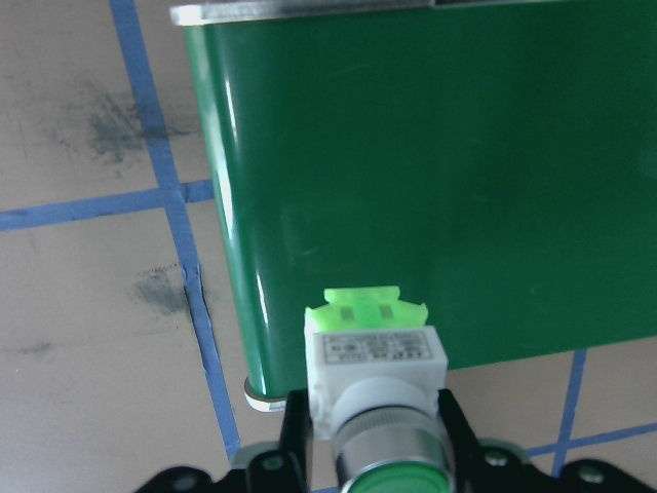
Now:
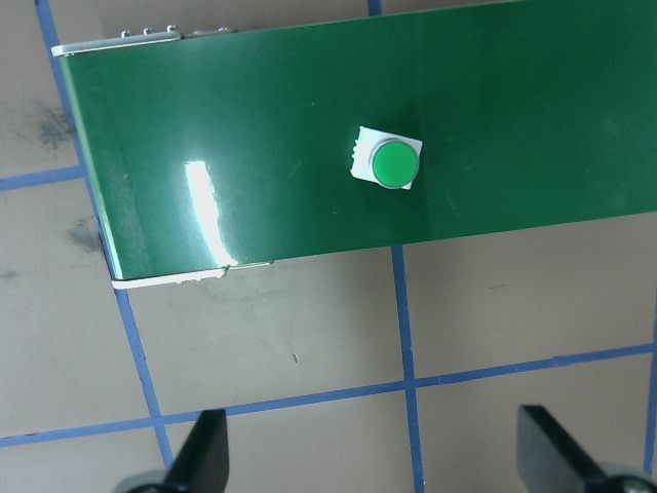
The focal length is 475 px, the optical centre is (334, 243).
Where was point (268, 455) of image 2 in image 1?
out of view
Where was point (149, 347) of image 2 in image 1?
[246, 429]
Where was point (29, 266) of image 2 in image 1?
[72, 335]
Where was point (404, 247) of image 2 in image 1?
hidden
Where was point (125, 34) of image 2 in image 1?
out of view
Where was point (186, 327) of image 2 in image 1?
hidden
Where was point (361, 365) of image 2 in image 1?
[514, 432]
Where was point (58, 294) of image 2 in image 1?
[117, 370]
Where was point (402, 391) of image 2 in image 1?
[554, 457]
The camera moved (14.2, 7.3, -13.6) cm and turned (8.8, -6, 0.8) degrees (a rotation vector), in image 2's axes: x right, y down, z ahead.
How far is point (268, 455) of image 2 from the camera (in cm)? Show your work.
Same point in image 1: out of view, so can't triangulate
Estimated depth ≈ 46.1 cm
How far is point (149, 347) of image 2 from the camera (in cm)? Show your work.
Same point in image 1: (246, 429)
Lens distortion: small
Corrected for the turn = (246, 429) rotated by (-8.8, 6, -0.8) degrees = (295, 517)
Shift in y = 517 - 347 = 170 px
Pixels from centre = 517 - 243 = 274 px
Depth = (focal length × move down - pixels from centre × move ahead) / shift = (475 × 7.3 - 274 × (-13.6)) / 170 = (3467.5 - (-3726.4)) / 170 = 7193.9 / 170 = 42.3 cm
